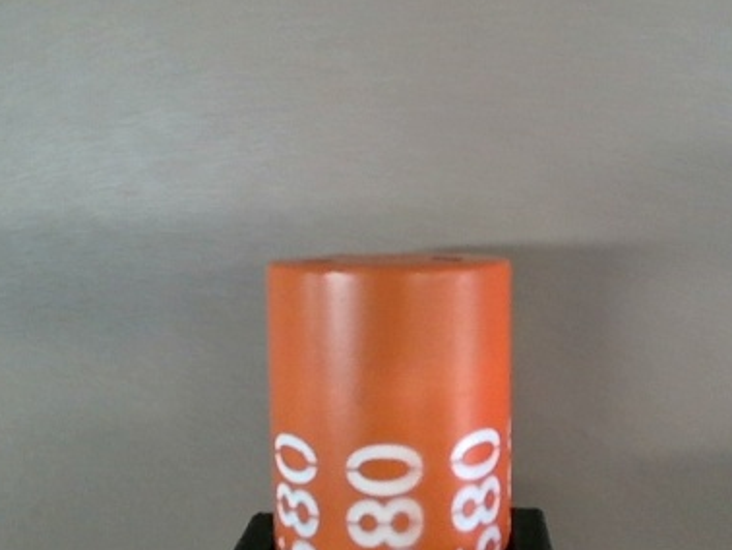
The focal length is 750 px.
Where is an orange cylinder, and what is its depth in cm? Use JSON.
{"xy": [390, 351], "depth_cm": 12.2}
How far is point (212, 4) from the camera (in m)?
0.181
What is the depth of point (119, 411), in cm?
19.8
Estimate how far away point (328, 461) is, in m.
0.125
